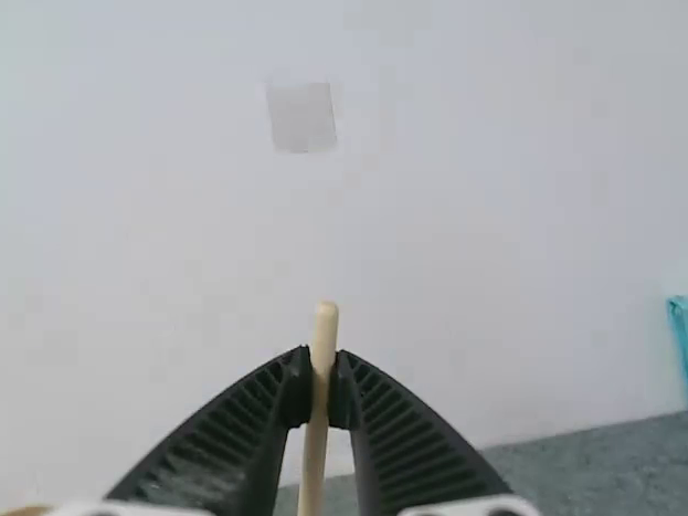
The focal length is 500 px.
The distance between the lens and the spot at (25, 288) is 489 mm.
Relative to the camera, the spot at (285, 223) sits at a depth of 472 mm.
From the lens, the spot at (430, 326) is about 503 mm away.
